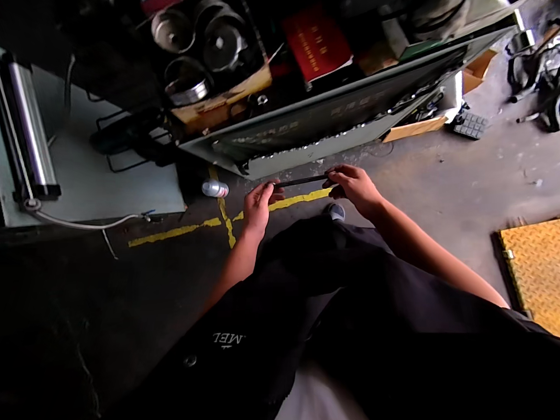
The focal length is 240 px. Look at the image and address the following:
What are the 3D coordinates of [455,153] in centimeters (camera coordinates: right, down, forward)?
(102.1, -33.2, 138.5)

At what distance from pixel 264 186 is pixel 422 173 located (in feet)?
4.191

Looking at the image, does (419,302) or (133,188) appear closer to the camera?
(419,302)

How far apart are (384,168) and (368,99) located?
1.016 metres

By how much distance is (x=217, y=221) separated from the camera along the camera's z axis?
151.6cm

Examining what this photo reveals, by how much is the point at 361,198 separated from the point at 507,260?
1.464 metres

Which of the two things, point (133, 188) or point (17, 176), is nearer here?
point (17, 176)

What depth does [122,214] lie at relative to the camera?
90.6cm

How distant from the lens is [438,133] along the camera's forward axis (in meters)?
1.368

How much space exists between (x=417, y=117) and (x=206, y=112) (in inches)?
45.47

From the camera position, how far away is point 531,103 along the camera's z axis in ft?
4.408

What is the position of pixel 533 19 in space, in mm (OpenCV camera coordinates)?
(1450, -1094, 1360)

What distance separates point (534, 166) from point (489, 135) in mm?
313

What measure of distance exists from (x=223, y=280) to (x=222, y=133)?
0.997 feet

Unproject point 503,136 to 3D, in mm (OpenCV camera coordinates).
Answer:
(1297, -426, 1383)

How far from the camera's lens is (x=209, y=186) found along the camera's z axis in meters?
1.236

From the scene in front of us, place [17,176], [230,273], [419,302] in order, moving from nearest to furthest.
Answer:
[419,302] < [230,273] < [17,176]

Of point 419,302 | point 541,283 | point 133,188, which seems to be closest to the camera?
point 419,302

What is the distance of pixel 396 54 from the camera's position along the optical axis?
1.508ft

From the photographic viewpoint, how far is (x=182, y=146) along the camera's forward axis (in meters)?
0.514

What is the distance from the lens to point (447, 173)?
4.628 feet

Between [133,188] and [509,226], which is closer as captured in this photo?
[133,188]

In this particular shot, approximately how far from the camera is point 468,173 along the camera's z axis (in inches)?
54.61
